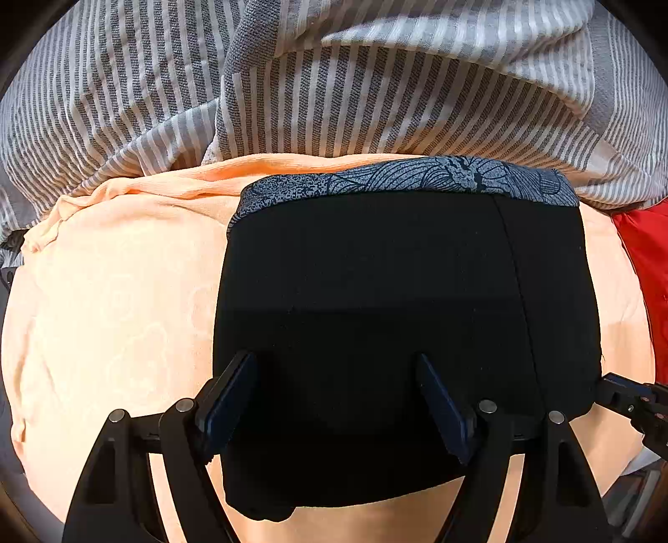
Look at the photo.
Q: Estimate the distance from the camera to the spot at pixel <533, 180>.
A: In this image, the depth of the spot at pixel <533, 180> is roughly 13.4 cm.
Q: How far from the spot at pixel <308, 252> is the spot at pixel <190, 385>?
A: Going straight from the spot at pixel <190, 385> to the spot at pixel <308, 252> covers 13.3 cm.
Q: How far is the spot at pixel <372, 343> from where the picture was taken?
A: The distance between the lens and the spot at pixel <372, 343> is 11.5 cm.
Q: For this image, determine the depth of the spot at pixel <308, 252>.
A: The camera is separated from the spot at pixel <308, 252> by 12.9 cm.
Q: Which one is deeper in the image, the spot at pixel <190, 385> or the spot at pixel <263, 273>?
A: Out of the spot at pixel <263, 273> and the spot at pixel <190, 385>, the one further from the camera is the spot at pixel <190, 385>.
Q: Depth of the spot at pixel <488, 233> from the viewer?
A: The spot at pixel <488, 233> has a depth from the camera of 12.6 cm.
